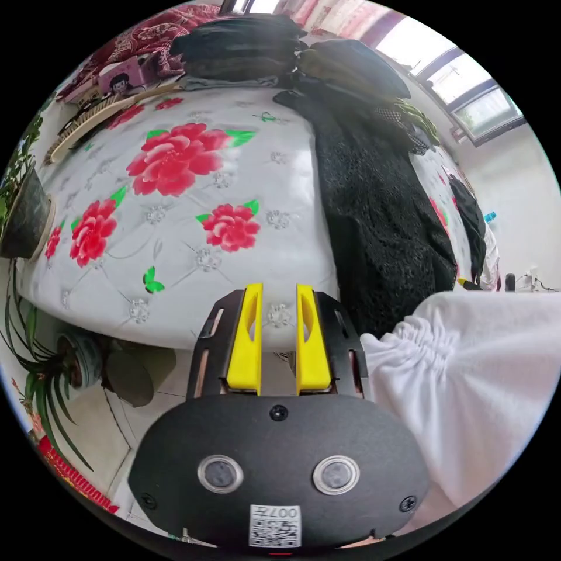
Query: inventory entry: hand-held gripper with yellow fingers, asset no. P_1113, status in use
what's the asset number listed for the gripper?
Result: P_1113
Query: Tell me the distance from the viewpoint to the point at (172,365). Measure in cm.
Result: Approximately 81.6 cm.
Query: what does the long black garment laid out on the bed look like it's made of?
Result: it looks like a lacy, textured fabric.
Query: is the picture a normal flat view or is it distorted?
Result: it's a strongly curved fisheye view, with black around the round image.
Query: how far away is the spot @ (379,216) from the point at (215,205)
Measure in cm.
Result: Approximately 30.4 cm.
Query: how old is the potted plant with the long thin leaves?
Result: can't tell from the photo
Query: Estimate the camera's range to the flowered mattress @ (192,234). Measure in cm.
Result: Approximately 20.0 cm.
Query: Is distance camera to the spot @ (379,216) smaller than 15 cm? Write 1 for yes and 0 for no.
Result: 0
